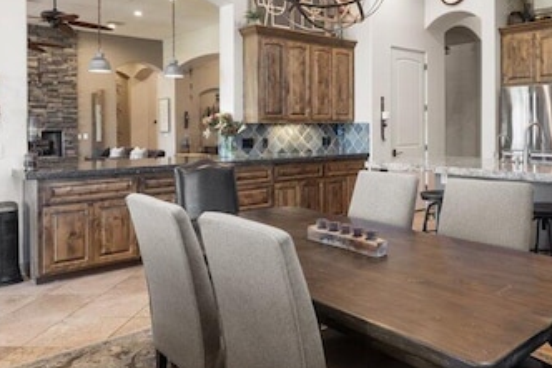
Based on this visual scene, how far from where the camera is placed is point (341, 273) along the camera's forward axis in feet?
6.15

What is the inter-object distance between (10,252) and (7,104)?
1.22 metres

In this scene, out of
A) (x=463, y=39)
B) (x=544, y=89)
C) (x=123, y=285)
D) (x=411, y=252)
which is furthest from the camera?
(x=463, y=39)

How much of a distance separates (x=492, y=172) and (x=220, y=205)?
1.88m

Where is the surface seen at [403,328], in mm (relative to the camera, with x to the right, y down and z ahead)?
(352, 390, 1359)

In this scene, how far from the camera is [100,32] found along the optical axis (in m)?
10.3

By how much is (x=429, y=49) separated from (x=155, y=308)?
5755 millimetres

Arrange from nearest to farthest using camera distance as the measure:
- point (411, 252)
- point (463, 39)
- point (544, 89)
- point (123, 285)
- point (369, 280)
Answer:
point (369, 280) < point (411, 252) < point (123, 285) < point (544, 89) < point (463, 39)

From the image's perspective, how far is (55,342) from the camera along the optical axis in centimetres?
336

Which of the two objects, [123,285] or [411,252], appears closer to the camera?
[411,252]

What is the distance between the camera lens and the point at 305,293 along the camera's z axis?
1393 mm

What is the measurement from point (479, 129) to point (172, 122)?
6945mm

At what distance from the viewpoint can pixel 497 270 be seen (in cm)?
180

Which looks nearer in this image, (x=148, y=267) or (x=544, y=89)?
(x=148, y=267)

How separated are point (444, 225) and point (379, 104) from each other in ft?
13.1

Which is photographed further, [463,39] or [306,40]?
[463,39]

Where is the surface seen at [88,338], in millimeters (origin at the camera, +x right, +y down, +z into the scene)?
(-1108, 925, 3381)

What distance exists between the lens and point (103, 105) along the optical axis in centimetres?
1134

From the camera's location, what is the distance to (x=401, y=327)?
1.37m

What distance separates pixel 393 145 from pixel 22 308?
174 inches

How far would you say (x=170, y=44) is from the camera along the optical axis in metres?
11.3

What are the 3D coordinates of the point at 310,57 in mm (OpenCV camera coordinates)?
(425, -1531, 5884)

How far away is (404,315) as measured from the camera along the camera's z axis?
1448 millimetres
